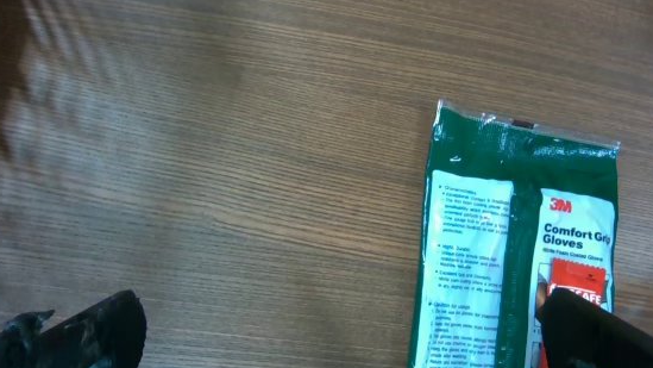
distance from camera to point 459,166? Answer in cm.
About 23.6 centimetres.

What is the Euclidean distance between point 377,58 and point 452,328? Answer in cm.
About 17.1 centimetres.

How far from the camera would you say point 320,338 is? Answer in cm.
About 22.5 centimetres.

In this picture, how far from the camera is point 240,97? Answer in cm.
About 23.7 centimetres.

Please compute the straight-line distance between point 215,344 and point 240,97. Answer in cm.
About 14.4 centimetres.

What depth does the camera see point 377,58 at? Answer in cm.
About 24.8 centimetres.

Given 10 centimetres, is point 452,328 nearer the camera than that?
No.

How far into the scene is point 81,101, counting from the camera? Answer in cm.
About 22.9 centimetres.

